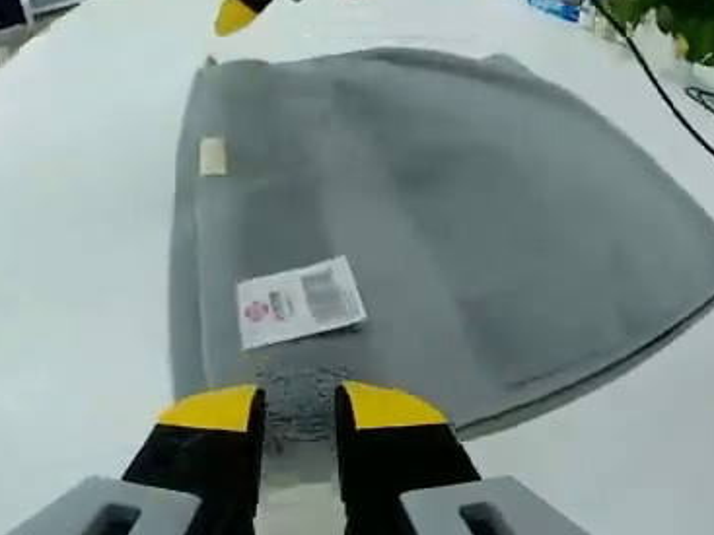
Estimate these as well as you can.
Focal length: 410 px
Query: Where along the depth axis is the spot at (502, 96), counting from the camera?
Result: ~14.2 inches
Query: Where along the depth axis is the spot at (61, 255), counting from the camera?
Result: ~6.8 inches
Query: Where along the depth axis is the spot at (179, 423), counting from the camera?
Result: ~3.3 inches
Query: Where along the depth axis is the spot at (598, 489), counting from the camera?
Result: ~4.9 inches
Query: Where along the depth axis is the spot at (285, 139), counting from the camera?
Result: ~10.4 inches
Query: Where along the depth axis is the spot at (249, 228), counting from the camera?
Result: ~8.0 inches
